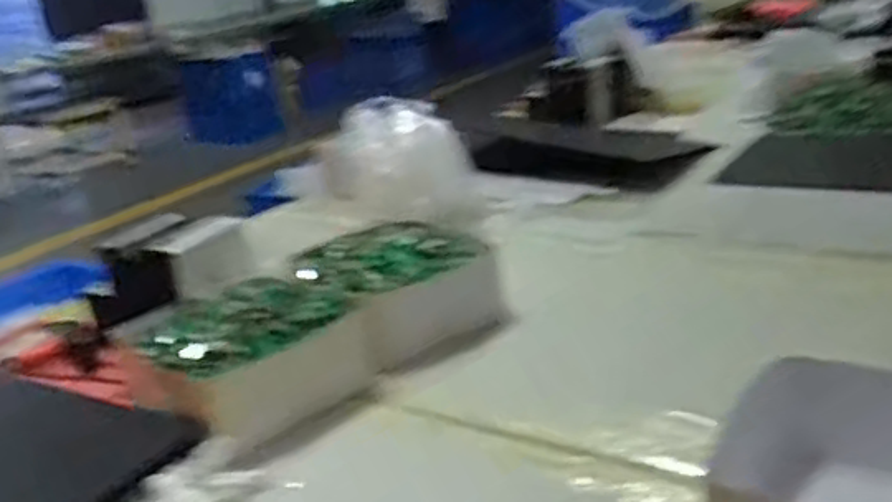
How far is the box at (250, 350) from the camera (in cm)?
99.5
